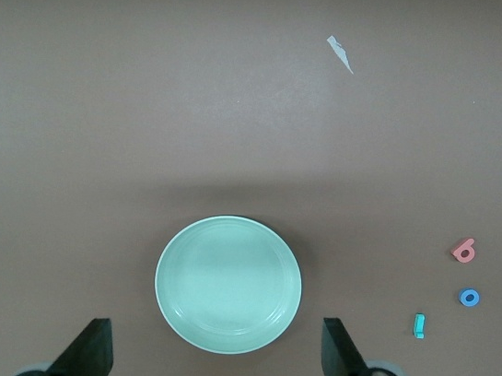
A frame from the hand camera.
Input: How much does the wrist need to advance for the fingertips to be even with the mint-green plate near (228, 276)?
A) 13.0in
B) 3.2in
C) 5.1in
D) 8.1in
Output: A) 13.0in
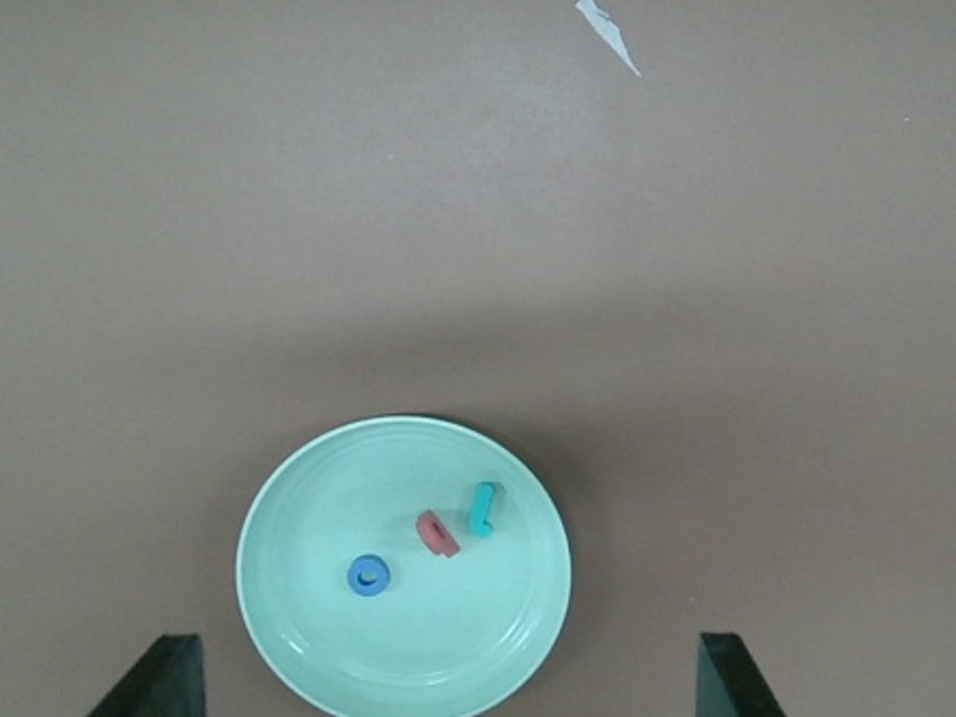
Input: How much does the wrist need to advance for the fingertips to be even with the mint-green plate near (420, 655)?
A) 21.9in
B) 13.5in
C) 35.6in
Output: B) 13.5in
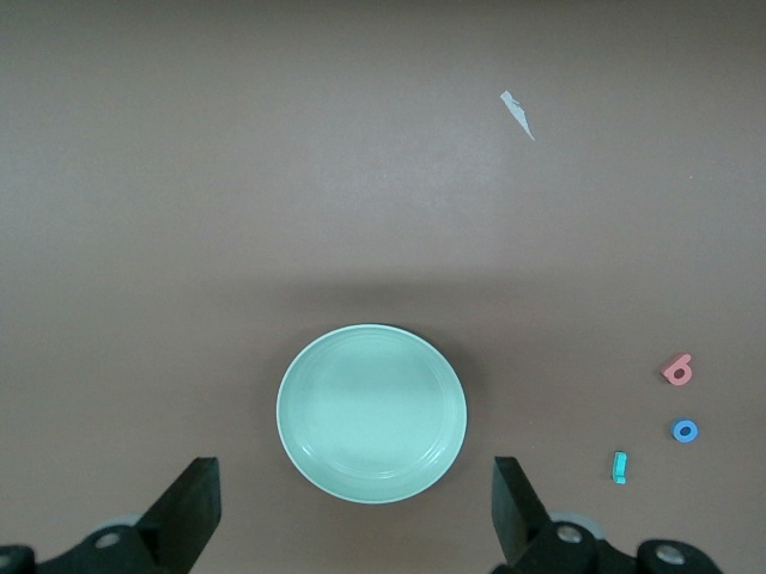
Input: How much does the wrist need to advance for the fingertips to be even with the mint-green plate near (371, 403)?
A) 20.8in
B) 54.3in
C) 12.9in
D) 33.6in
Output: C) 12.9in
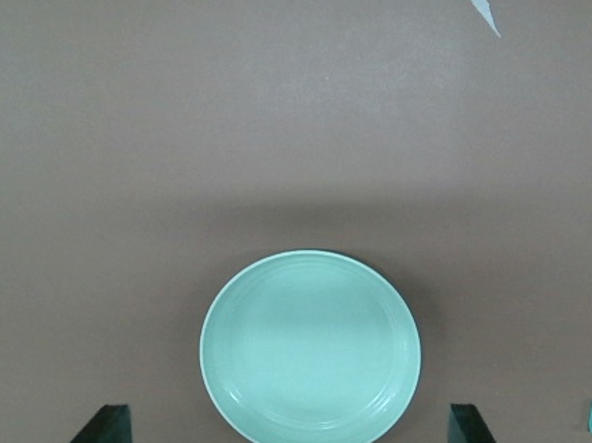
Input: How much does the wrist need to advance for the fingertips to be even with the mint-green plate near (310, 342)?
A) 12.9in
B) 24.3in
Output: A) 12.9in
